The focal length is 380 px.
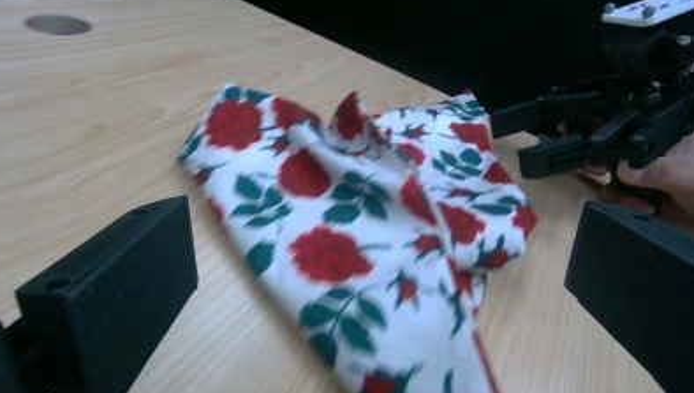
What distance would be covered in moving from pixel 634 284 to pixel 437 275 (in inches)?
3.73

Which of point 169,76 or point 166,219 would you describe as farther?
point 169,76

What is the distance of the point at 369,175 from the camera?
0.196m

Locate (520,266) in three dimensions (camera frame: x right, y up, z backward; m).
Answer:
(0.108, -0.044, -0.237)

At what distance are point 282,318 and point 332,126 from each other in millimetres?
124

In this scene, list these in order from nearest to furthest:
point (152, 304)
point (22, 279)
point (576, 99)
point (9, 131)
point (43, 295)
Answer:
point (43, 295) → point (152, 304) → point (22, 279) → point (9, 131) → point (576, 99)

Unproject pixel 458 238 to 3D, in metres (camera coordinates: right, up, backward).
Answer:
(0.057, -0.022, -0.197)

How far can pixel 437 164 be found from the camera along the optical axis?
0.857 feet

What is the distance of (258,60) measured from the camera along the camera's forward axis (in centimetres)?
38.4

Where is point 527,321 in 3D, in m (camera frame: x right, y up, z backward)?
(0.097, -0.067, -0.204)

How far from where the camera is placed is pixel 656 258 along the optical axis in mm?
71

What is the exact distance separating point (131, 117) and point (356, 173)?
0.172 m

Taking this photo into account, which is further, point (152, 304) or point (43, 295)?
point (152, 304)

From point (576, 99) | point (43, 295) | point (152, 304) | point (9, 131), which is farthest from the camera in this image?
point (576, 99)

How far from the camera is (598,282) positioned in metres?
0.084

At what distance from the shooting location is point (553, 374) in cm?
18.2

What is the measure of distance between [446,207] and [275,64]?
0.258 m

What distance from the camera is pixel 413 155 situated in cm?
26.6

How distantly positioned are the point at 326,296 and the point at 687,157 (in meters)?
0.269

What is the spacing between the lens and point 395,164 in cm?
19.7

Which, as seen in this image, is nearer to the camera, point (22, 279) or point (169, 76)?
point (22, 279)

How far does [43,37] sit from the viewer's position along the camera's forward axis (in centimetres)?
31.9

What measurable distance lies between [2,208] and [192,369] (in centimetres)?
12.7
